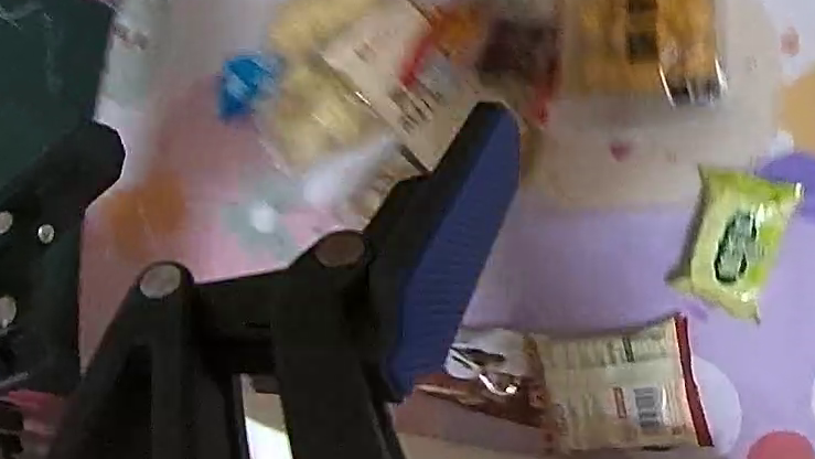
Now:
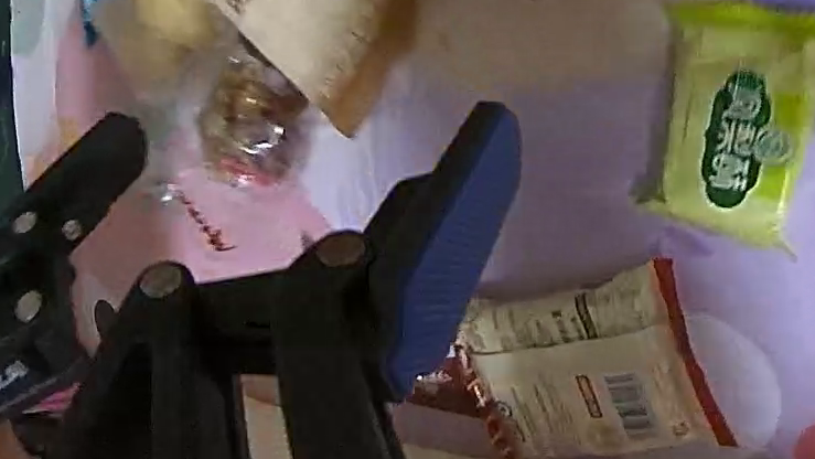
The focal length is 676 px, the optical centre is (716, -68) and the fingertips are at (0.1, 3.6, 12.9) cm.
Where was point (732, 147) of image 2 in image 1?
[733, 251]
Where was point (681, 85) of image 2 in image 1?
[706, 215]
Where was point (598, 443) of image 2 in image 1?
[620, 437]
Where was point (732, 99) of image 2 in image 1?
[736, 225]
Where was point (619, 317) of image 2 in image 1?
[650, 349]
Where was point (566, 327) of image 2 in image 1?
[613, 353]
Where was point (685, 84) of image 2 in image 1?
[709, 215]
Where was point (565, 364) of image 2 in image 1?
[607, 379]
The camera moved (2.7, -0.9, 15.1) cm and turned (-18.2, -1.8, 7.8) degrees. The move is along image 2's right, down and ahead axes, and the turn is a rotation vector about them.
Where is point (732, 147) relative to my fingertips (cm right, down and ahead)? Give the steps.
In image 1: (733, 251)
Lens distortion: too large to triangulate
Depth ~ 17.5 cm
Right of the camera = (x - centre x) * depth / focal length = (732 - 716) * 17.5 / 676 = 0.4 cm
Down from the camera = (y - centre y) * depth / focal length = (147 - (-68)) * 17.5 / 676 = 5.6 cm
From the fingertips = (right, down, depth) - fingertips = (0.4, 5.6, 17.5) - (0.1, 3.6, 12.9) = (0.3, 2.0, 4.6) cm
Is that point where the fingertips would close? no
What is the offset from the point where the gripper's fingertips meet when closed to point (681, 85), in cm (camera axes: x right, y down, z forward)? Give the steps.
In image 1: (706, 215)
Lens distortion: too large to triangulate
Depth ~ 18.4 cm
Right of the camera = (x - centre x) * depth / focal length = (681 - 716) * 18.4 / 676 = -1.0 cm
Down from the camera = (y - centre y) * depth / focal length = (85 - (-68)) * 18.4 / 676 = 4.2 cm
From the fingertips = (right, down, depth) - fingertips = (-1.0, 4.2, 18.4) - (0.1, 3.6, 12.9) = (-1.1, 0.6, 5.5) cm
Is that point where the fingertips would close? no
